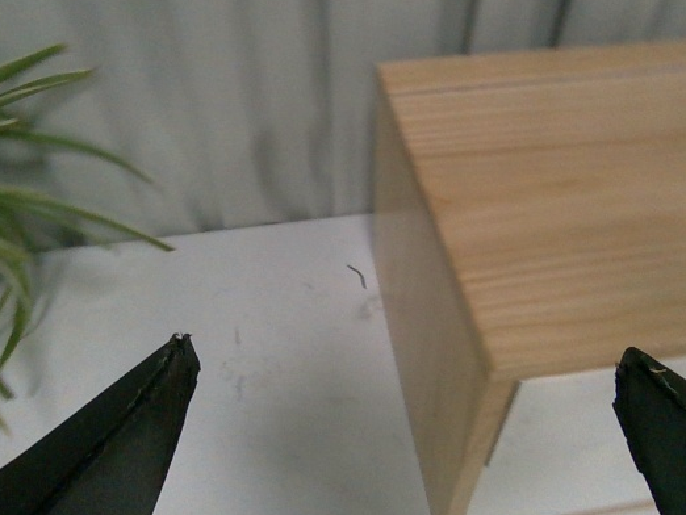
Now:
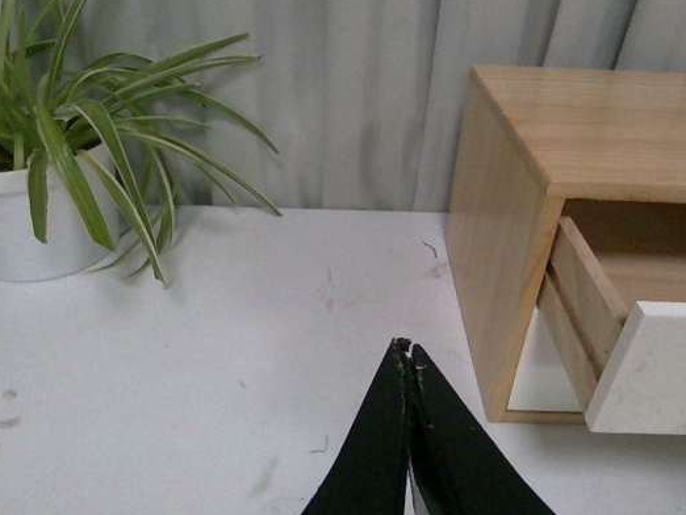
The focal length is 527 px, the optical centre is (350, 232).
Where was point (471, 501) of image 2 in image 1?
on the gripper
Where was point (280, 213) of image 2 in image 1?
[171, 247]
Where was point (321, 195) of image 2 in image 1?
[219, 213]
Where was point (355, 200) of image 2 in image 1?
[261, 216]
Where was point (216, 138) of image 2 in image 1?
[64, 173]
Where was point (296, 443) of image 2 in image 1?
out of view
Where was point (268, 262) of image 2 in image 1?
[160, 327]
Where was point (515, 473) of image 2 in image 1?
on the gripper
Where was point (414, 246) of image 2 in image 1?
[337, 272]
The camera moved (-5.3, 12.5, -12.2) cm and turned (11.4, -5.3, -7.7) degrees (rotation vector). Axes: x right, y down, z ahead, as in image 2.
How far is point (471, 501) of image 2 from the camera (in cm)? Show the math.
Same point in image 1: it moves with the camera, so can't triangulate
Depth ≈ 6.3 cm
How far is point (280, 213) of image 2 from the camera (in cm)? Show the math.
Same point in image 1: (171, 247)
Lens distortion: small
With the camera's turn undone = (171, 247) rotated by (-11.4, 5.3, 7.7) degrees = (213, 331)
Shift in y = 331 - 213 = 118 px
Pixels from centre = 331 - 232 = 99 px
Depth = (focal length × move down - pixels from centre × move ahead) / shift = (527 × 12.5 - 99 × (-12.2)) / 118 = (6587.5 - (-1207.8)) / 118 = 7795.3 / 118 = 66.1 cm
